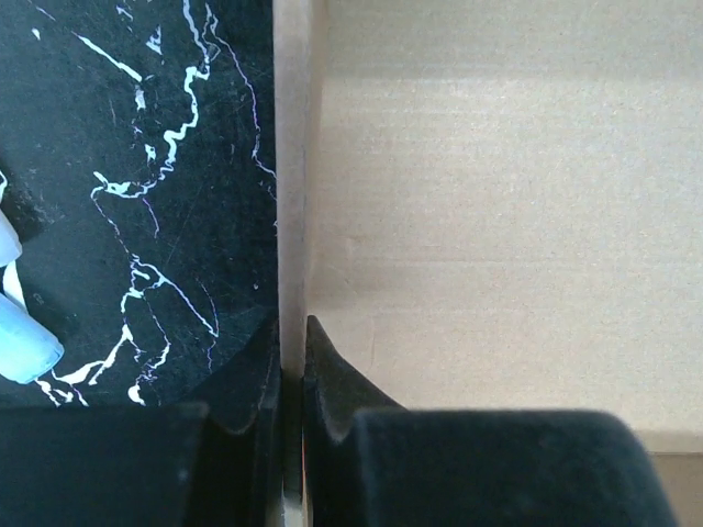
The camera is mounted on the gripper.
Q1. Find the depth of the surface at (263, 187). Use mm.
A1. 139 mm

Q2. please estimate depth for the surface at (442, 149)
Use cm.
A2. 14 cm

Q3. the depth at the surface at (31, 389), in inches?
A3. 7 in

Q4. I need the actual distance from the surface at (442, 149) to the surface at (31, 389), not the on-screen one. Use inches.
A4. 7 in

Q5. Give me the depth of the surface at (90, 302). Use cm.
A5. 16 cm

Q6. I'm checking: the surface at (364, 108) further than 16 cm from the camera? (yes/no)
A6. No

